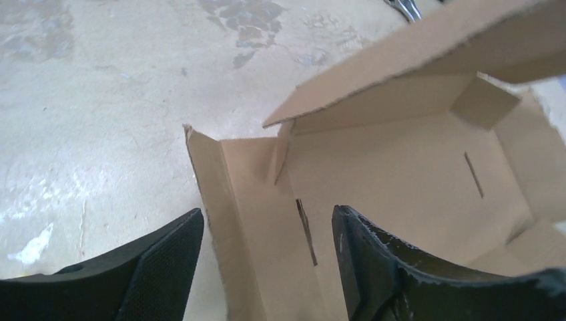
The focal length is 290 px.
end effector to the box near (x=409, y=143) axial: 16.3 centimetres
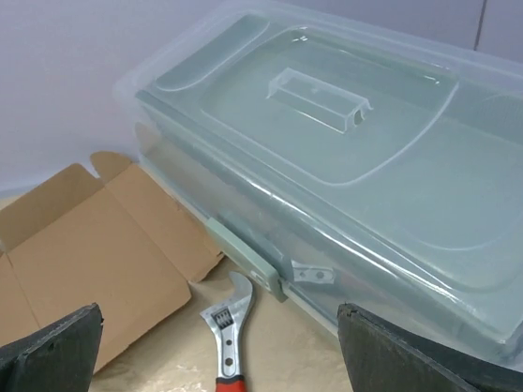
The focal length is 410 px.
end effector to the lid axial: 12.6 centimetres
